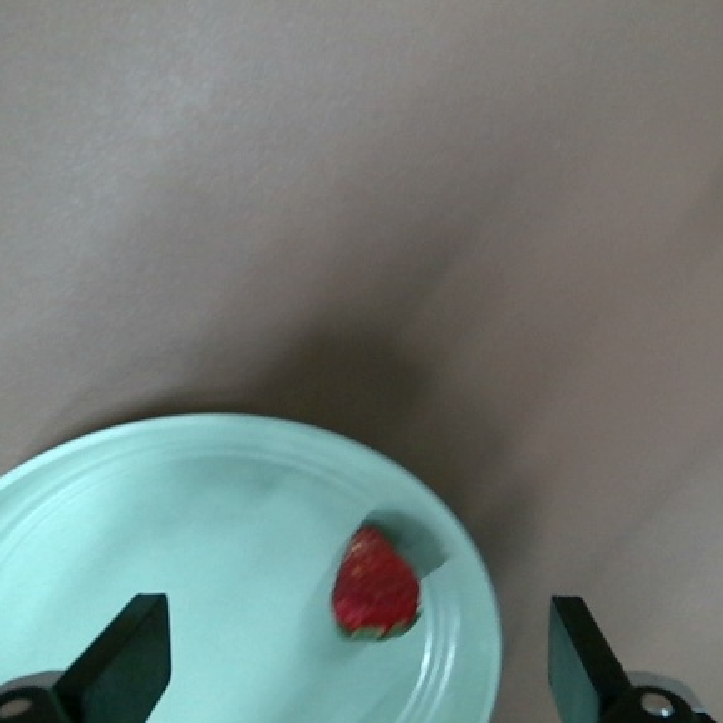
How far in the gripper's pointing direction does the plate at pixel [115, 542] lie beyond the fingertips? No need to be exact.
47 mm.
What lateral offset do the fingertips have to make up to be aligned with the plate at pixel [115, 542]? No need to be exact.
Left by 84 mm.
